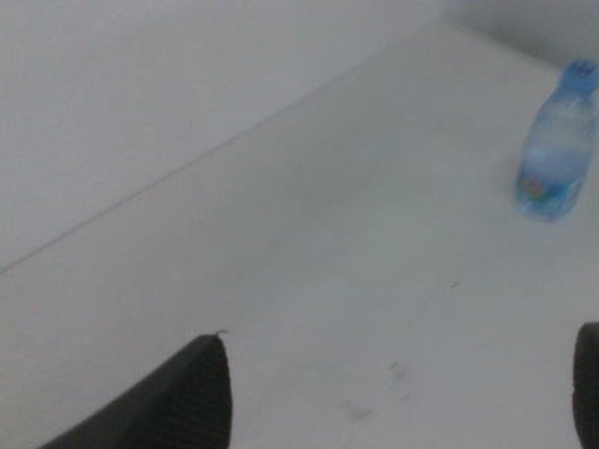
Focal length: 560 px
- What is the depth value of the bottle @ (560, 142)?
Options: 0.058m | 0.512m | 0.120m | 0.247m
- 0.512m
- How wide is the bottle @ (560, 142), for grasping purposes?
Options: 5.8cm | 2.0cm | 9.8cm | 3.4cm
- 5.8cm
